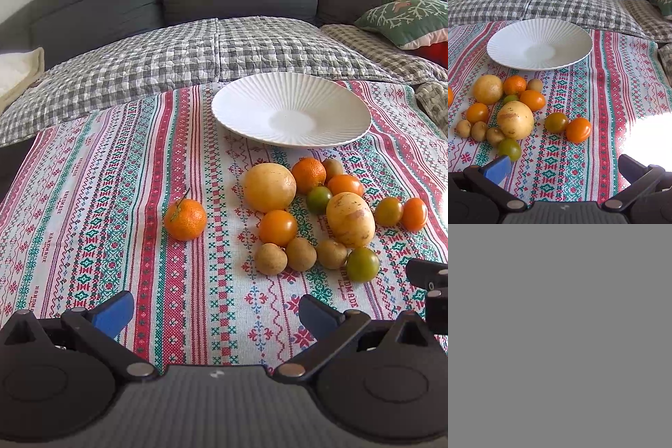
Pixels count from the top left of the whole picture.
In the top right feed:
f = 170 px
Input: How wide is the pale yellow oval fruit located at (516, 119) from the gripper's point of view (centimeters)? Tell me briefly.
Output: roughly 4.6 centimetres
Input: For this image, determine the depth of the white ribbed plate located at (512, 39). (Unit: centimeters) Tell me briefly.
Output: Somewhere near 32.4 centimetres.
